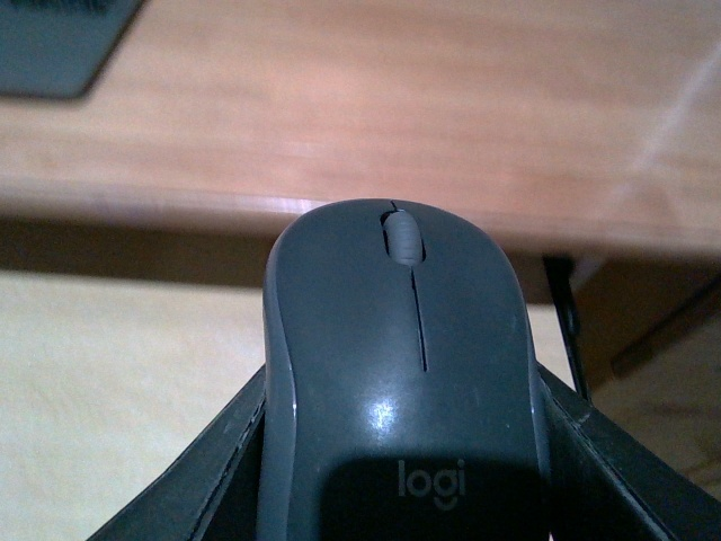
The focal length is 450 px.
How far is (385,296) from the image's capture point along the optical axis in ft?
0.284

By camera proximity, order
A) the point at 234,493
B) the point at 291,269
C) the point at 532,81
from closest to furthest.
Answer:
the point at 234,493
the point at 291,269
the point at 532,81

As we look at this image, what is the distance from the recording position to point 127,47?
0.311 metres

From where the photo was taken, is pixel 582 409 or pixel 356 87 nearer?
pixel 582 409

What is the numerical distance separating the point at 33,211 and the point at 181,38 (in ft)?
0.560

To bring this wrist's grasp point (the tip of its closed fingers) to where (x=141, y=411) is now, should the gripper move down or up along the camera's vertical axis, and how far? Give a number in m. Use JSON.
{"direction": "down", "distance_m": 0.051}

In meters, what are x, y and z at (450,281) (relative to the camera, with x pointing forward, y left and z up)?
(0.092, -0.018, -0.001)

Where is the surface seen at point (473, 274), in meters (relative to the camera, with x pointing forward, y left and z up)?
(0.096, -0.024, 0.000)

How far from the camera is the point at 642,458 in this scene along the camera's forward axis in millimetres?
68

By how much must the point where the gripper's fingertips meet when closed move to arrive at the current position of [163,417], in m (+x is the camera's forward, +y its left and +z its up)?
(0.140, 0.114, -0.054)

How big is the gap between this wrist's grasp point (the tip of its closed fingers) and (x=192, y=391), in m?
0.186

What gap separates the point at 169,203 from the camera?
23.2cm

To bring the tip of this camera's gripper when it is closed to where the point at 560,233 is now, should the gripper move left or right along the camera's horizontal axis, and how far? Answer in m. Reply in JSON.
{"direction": "right", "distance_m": 0.098}

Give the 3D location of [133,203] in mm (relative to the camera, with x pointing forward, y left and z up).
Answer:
(231, 118, 38)

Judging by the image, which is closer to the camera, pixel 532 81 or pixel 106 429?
pixel 106 429

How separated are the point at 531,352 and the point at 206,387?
0.684 ft

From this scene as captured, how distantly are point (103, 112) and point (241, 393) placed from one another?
0.260 metres

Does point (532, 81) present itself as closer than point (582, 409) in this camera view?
No

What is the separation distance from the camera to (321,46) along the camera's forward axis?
33.1 centimetres

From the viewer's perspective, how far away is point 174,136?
0.858 feet

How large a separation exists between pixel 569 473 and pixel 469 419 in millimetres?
21

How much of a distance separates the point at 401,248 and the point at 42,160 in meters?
0.244

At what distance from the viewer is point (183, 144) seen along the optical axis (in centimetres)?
25.8

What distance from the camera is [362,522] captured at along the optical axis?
68 mm

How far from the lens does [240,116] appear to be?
27.7 cm

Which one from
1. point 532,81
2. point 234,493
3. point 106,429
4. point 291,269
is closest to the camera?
point 234,493

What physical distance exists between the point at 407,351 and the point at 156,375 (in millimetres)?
218
